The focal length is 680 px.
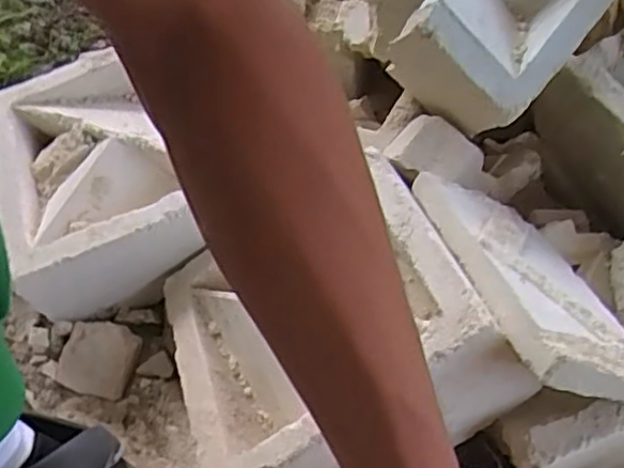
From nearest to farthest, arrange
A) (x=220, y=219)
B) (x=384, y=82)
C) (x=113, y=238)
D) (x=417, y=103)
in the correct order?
1. (x=220, y=219)
2. (x=113, y=238)
3. (x=417, y=103)
4. (x=384, y=82)

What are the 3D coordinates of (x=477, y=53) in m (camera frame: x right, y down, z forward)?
(0.117, -0.128, 0.475)

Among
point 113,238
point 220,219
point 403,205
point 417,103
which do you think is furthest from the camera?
point 417,103

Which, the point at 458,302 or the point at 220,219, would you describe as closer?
the point at 220,219

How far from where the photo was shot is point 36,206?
566 mm

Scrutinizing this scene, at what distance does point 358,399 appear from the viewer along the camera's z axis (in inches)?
9.90

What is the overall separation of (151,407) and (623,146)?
0.398 meters

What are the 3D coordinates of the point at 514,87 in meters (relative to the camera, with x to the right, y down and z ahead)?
(0.145, -0.105, 0.478)

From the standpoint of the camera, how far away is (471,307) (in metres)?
0.374

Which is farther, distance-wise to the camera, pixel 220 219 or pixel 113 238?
pixel 113 238

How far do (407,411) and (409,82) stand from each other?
1.178 ft

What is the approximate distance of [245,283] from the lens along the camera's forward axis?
10.48 inches

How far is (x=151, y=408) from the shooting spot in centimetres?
51.2

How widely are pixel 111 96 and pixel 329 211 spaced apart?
0.436 m

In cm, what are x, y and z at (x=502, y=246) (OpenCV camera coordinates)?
(12.4, 0.8, 43.4)

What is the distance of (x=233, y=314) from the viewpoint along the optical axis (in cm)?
49.3

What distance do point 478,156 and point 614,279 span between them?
14.2 centimetres

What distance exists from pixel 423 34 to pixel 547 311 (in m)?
0.213

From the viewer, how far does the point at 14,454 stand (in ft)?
1.241

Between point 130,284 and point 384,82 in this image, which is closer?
point 130,284

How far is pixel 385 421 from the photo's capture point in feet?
0.802

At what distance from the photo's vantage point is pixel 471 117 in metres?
0.516

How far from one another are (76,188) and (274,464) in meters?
0.275
